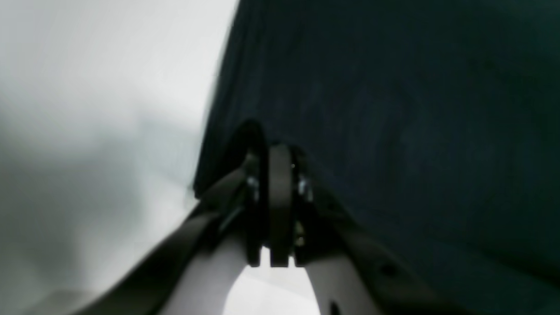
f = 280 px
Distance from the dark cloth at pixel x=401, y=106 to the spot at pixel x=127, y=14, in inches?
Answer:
Roughly 8.8 in.
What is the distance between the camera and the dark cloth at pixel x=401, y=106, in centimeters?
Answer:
Roughly 21.7 cm.
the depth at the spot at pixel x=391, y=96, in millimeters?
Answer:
Roughly 219 mm.
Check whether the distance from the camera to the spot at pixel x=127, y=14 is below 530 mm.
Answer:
Yep.
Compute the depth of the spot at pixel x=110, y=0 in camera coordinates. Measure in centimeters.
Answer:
Roughly 22.0 cm.
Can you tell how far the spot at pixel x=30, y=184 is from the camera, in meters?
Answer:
Roughly 0.175 m.
